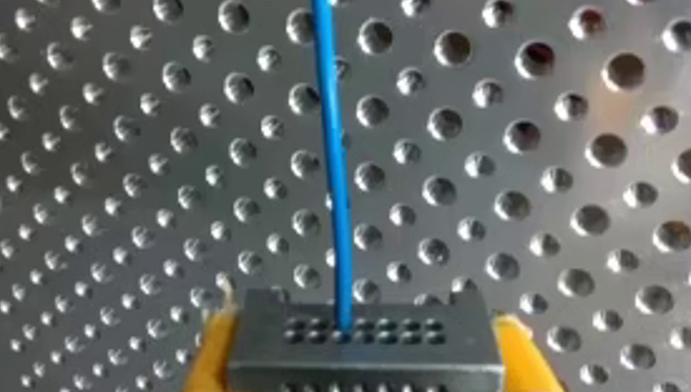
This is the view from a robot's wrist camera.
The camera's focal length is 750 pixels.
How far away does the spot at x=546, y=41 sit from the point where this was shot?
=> 17.9 cm
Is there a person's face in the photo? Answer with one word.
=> No
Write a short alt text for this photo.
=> A wire runs down to a block with rows of holes, in front of a metal surface covered in round marks.
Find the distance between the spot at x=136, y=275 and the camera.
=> 26.8 cm
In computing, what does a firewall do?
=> Filters network traffic
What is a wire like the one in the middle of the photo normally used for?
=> Carrying electricity or signals
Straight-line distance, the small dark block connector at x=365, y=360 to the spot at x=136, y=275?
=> 17.5 cm
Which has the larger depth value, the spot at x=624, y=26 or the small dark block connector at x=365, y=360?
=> The spot at x=624, y=26
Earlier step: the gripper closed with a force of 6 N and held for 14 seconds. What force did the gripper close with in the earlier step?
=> The gripper closed with a force of 6 N.
